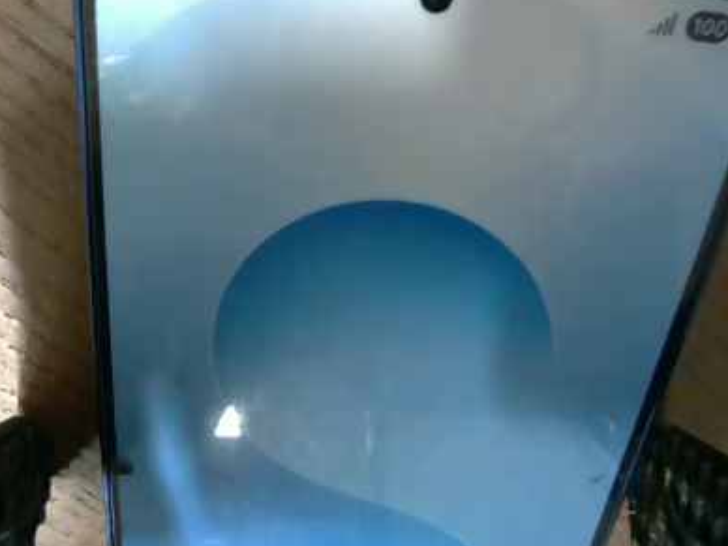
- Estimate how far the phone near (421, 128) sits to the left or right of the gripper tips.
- Right by 0.010 metres.
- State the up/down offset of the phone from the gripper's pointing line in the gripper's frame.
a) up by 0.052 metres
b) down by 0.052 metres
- a
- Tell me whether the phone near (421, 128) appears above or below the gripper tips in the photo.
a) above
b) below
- a
